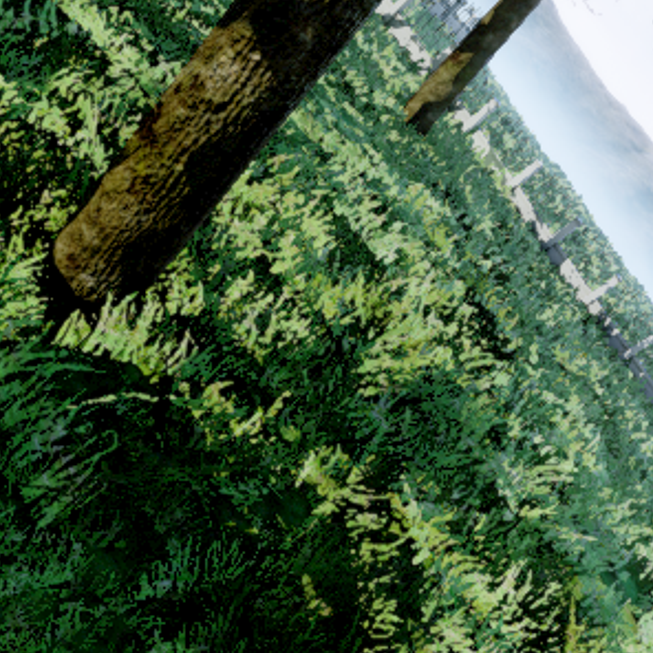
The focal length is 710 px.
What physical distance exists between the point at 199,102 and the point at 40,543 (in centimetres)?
373

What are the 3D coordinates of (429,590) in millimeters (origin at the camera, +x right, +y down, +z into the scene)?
(1310, 3342, 8534)

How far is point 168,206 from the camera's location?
675cm

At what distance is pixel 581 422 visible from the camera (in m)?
19.0

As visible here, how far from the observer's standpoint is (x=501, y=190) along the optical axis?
3101cm

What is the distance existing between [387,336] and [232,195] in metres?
3.32

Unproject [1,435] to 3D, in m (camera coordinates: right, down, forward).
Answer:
(-2.60, 0.93, 6.10)

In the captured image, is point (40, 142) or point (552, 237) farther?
point (552, 237)

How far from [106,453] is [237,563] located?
1.56 m

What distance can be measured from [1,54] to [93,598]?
6.78 m

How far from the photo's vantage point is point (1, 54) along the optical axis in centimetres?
937

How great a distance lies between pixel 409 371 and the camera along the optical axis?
11.8 metres

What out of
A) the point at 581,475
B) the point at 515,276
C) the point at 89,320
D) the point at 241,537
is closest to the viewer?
the point at 241,537

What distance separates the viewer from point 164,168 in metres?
6.57

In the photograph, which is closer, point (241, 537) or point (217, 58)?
point (217, 58)

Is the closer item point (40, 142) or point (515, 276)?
point (40, 142)

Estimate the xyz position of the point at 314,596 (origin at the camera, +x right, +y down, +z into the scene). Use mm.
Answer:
(-100, 2695, 6842)

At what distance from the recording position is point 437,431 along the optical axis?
12.1 metres

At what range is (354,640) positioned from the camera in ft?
24.1

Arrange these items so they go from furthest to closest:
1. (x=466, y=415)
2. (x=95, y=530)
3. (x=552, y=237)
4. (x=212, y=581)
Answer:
(x=552, y=237) → (x=466, y=415) → (x=212, y=581) → (x=95, y=530)

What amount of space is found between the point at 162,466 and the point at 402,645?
11.2ft

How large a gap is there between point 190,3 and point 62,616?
540 inches

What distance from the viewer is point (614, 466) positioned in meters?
18.8
